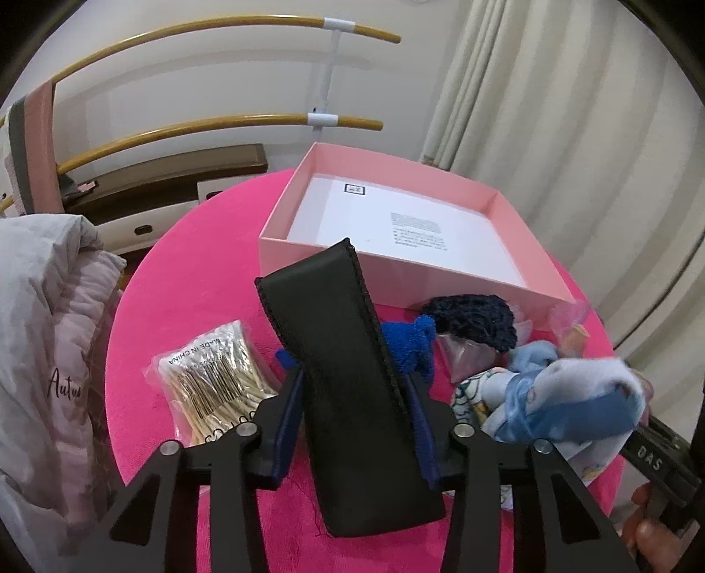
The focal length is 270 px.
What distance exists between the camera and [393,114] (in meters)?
1.46

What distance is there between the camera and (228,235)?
328mm

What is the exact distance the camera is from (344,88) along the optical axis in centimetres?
123.5

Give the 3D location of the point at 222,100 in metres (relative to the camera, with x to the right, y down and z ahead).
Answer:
(-0.699, -1.085, 1.041)

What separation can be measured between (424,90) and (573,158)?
108.6 centimetres

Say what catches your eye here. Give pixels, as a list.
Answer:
- pink box (441,273)

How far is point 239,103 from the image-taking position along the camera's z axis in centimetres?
109.6

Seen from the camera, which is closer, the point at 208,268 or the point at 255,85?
the point at 208,268

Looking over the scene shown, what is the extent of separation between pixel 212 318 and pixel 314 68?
5.021 ft

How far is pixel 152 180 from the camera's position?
3.164 ft

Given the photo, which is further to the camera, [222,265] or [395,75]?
[395,75]

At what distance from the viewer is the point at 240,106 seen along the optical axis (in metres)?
1.11

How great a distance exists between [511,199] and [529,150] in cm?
27.0

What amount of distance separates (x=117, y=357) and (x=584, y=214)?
4.359 ft

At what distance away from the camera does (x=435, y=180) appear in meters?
0.46

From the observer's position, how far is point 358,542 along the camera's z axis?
15.1 cm

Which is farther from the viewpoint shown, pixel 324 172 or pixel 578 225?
pixel 578 225

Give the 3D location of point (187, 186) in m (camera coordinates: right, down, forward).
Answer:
(-0.813, -0.585, 1.080)
